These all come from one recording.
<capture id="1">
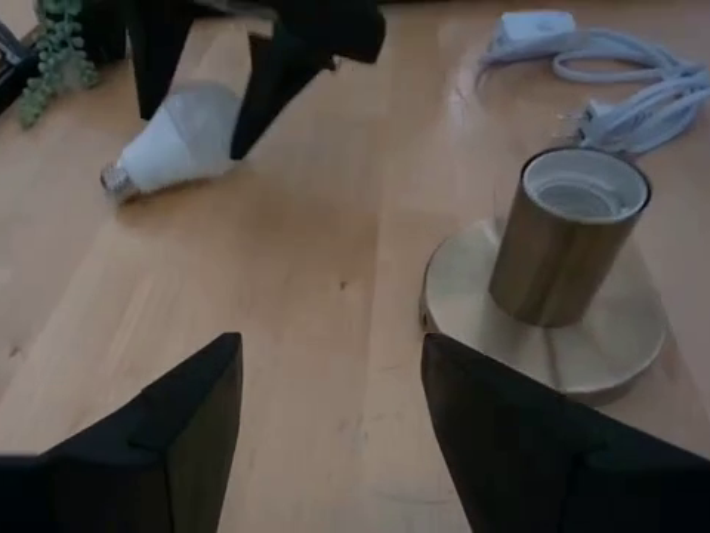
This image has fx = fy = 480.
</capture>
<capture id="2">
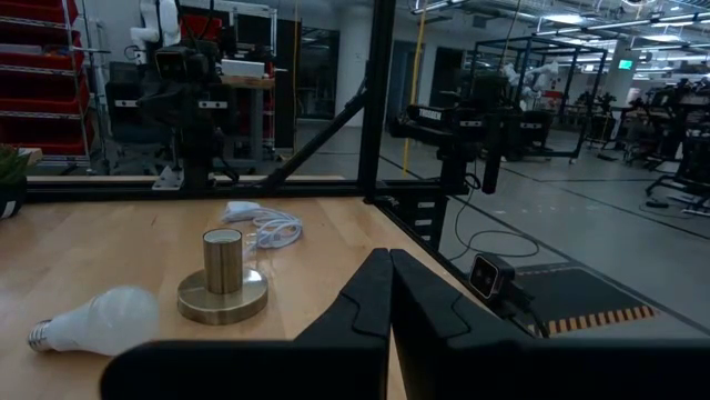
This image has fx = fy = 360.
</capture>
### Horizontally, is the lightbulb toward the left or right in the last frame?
left

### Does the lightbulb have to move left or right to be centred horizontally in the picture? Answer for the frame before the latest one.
right

